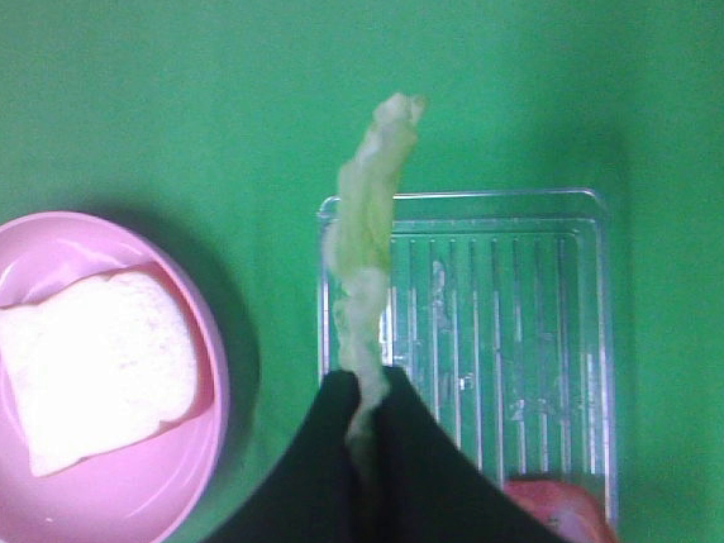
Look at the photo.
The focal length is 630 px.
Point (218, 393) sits 35.3 cm from the camera.
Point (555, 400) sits 33.1 cm from the camera.
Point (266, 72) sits 36.9 cm from the camera.
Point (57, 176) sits 41.0 cm from the camera.
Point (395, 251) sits 35.2 cm from the camera.
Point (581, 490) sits 32.4 cm from the camera.
